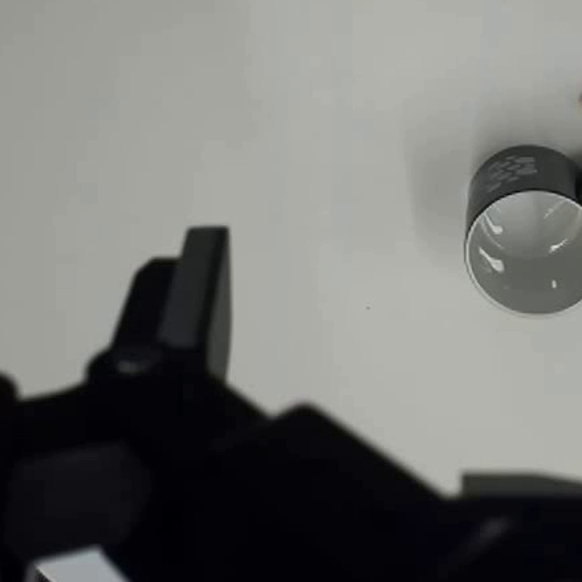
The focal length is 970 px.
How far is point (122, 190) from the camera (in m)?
0.76
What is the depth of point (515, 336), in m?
0.72
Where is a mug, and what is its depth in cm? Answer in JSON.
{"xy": [537, 259], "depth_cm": 66.3}
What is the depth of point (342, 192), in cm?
72.0
